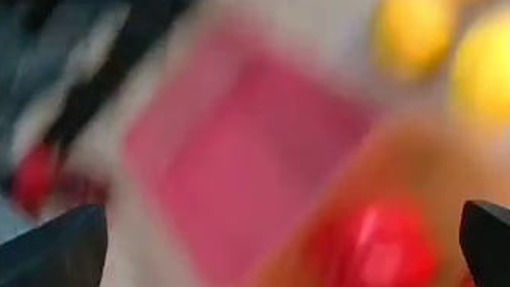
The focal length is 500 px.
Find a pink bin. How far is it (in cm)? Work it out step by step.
Location: (243, 137)
Edges: (172, 229), (296, 69)
Size in the image = sqrt((296 - 172)^2 + (229 - 69)^2) = 202 px
Actual size ≈ 21.8 cm
Depth = focal length * actual size / size in the image = 500 * 21.8 / 202 = 54.0 cm
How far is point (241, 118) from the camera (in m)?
0.55
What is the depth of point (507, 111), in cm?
32.6
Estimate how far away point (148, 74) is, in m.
0.71
